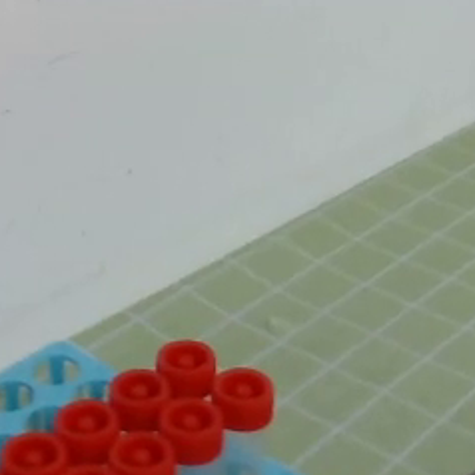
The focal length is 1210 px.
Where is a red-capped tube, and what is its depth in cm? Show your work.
Location: (32, 460)
Edge pixels: (0, 467), (66, 467)
Size in the image = 66 - 0 = 66 px
True size ~ 2.6 cm
Depth = focal length * true size / size in the image = 1210 * 2.6 / 66 = 47.7 cm
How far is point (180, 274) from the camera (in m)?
0.800
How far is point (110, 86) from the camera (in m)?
0.686
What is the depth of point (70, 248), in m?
0.713
